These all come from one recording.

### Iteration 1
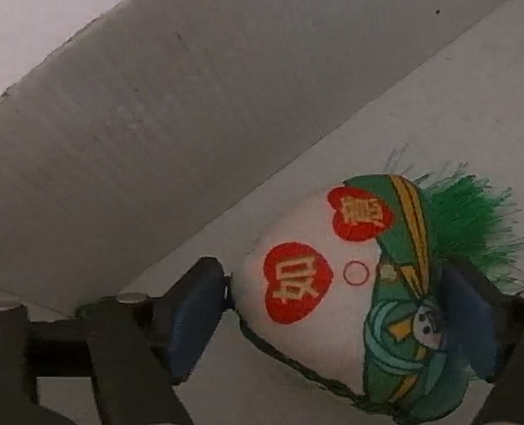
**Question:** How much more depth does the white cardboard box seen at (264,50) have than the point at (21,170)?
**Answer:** Roughly 2.2 cm.

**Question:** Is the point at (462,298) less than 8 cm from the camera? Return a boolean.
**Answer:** False


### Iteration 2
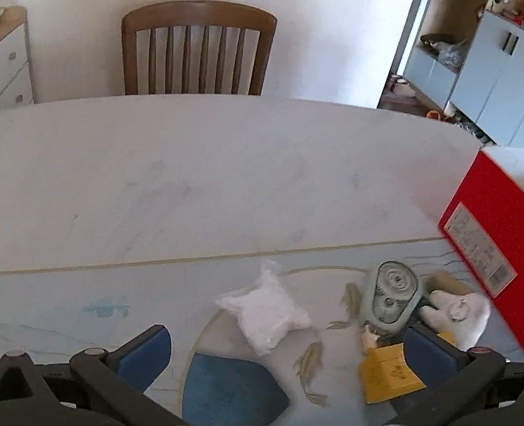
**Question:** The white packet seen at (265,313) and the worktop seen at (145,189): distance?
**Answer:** Roughly 18.0 cm.

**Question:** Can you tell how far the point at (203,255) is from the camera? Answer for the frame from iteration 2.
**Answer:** Roughly 30.0 cm.

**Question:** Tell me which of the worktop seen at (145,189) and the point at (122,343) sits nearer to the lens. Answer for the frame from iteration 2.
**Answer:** The point at (122,343).


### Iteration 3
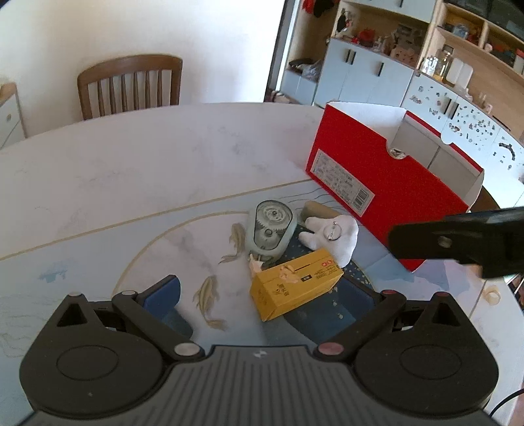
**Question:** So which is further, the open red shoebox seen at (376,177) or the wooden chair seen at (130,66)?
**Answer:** The wooden chair.

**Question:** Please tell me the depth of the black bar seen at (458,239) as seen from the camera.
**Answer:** Roughly 8.7 cm.

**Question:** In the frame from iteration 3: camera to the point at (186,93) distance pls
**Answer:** Roughly 104.2 cm.


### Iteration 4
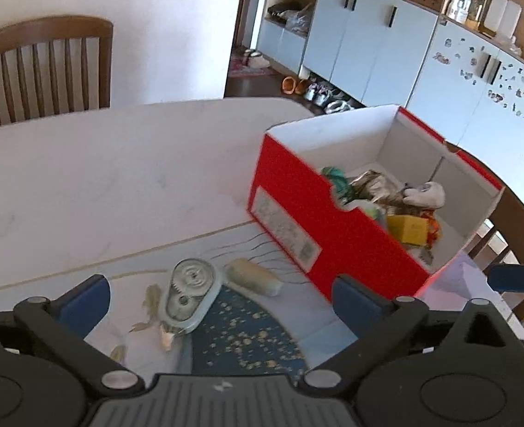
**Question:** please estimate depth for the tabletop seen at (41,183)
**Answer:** Roughly 35.6 cm.

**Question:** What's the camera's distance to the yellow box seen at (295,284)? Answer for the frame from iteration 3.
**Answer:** Roughly 18.0 cm.

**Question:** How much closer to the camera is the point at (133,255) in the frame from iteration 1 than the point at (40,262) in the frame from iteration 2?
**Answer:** 6.5 cm.

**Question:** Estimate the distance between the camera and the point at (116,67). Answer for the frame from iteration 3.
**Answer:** Roughly 70.9 cm.

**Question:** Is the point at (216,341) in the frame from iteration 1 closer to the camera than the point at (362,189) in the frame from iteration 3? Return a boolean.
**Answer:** True

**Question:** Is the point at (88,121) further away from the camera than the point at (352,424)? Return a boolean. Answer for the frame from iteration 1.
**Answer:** False

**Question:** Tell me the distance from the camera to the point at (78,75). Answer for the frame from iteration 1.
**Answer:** Roughly 12.9 cm.

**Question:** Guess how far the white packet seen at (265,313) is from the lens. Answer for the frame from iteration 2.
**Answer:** Roughly 24.8 cm.

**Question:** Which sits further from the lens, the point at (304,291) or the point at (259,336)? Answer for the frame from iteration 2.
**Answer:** The point at (304,291).

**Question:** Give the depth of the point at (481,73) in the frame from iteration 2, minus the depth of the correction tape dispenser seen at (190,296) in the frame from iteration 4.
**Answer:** 173.1 cm.

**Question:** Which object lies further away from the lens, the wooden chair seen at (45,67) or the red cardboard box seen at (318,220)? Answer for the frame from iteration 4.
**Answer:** The wooden chair.

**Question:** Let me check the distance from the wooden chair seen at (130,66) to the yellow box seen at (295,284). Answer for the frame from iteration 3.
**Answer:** Roughly 102.4 cm.

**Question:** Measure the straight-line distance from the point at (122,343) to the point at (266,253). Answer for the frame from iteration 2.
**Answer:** Roughly 14.3 cm.

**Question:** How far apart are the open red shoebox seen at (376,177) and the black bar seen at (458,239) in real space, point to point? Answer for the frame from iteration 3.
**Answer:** Roughly 17.9 cm.

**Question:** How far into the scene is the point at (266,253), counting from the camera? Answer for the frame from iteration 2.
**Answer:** Roughly 31.2 cm.

